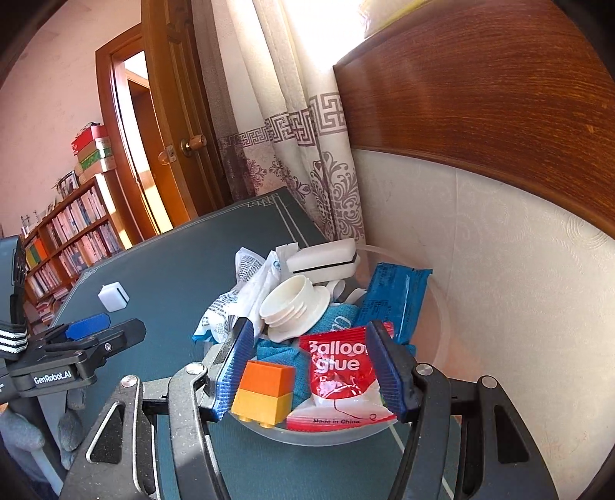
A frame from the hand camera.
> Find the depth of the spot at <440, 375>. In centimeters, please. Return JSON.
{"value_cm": 6.9}
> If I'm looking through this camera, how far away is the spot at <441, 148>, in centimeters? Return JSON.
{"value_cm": 12.9}
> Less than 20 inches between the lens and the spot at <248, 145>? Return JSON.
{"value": false}
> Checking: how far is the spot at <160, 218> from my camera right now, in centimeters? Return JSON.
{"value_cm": 145.3}
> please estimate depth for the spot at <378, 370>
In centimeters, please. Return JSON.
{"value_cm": 9.4}
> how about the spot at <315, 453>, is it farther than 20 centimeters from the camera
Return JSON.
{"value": false}
